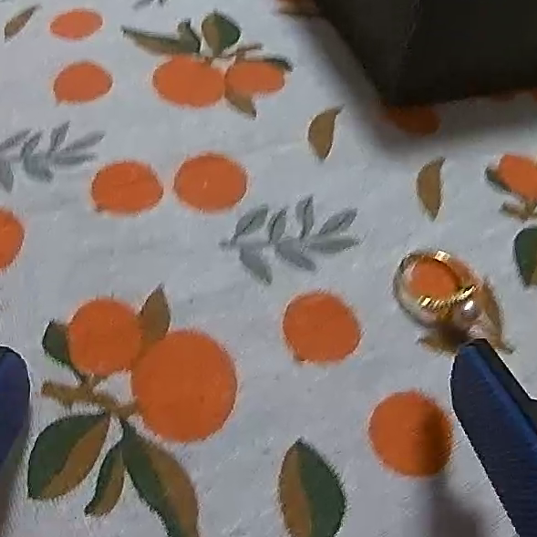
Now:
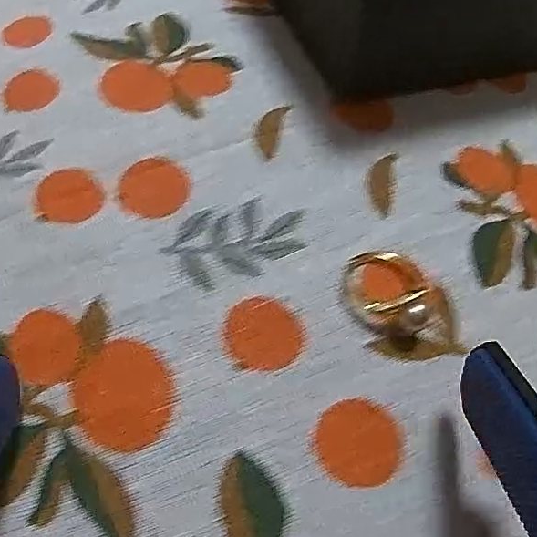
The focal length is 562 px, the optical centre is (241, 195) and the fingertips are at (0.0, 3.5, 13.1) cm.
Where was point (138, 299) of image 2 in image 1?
[197, 291]
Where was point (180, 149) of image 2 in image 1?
[235, 145]
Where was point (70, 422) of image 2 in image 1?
[131, 411]
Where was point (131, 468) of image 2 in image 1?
[192, 456]
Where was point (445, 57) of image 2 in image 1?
[488, 66]
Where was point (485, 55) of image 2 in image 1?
[525, 65]
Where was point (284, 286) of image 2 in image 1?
[339, 282]
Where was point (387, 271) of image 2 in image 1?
[438, 270]
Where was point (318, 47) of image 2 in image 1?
[366, 52]
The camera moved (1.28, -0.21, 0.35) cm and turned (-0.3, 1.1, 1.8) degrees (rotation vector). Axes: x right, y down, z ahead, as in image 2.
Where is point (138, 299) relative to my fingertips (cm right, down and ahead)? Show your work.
Match in image 1: (197, 291)
Lens distortion: small
Corrected for the turn = (197, 291) rotated by (0.3, -1.1, -1.8) degrees = (189, 290)
Shift in x = 189 - 138 = 51 px
Pixels from centre = 189 - 241 = -52 px
Depth = (focal length × move right - pixels from centre × move ahead) / shift = (562 × 1.28 - (-52) × 0.35) / 51 = (719.36 - (-18.2)) / 51 = 737.56 / 51 = 14.5 cm
Right of the camera = (x - centre x) × depth / focal length = (138 - 241) × 14.5 / 562 = -2.7 cm
Down from the camera = (y - centre y) × depth / focal length = (299 - 195) × 14.5 / 562 = 2.7 cm
From the fingertips = (right, down, depth) - fingertips = (-2.7, 2.7, 14.5) - (0.0, 3.5, 13.1) = (-2.7, -0.8, 1.4) cm
Between the fingers? no
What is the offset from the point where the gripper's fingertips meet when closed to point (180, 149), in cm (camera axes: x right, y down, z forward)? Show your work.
Match in image 1: (235, 145)
Lens distortion: small
Corrected for the turn = (235, 145) rotated by (0.3, -1.1, -1.8) degrees = (223, 142)
Shift in x = 223 - 180 = 43 px
Pixels from centre = 223 - 241 = -18 px
Depth = (focal length × move right - pixels from centre × move ahead) / shift = (562 × 1.28 - (-18) × 0.35) / 43 = (719.36 - (-6.3)) / 43 = 725.66 / 43 = 16.9 cm
Right of the camera = (x - centre x) × depth / focal length = (180 - 241) × 16.9 / 562 = -1.8 cm
Down from the camera = (y - centre y) × depth / focal length = (149 - 195) × 16.9 / 562 = -1.4 cm
From the fingertips = (right, down, depth) - fingertips = (-1.8, -1.4, 16.9) - (0.0, 3.5, 13.1) = (-1.8, -4.9, 3.8) cm
Between the fingers? no
